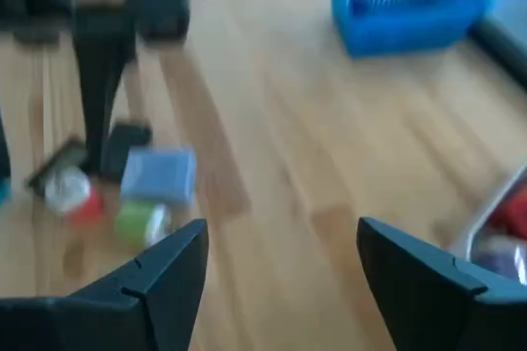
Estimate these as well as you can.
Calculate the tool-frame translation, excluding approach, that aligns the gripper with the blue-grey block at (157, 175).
9.6 centimetres to the left, 3.8 centimetres down

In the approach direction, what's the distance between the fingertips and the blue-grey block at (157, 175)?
15.3 centimetres

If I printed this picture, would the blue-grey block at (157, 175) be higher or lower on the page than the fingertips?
higher

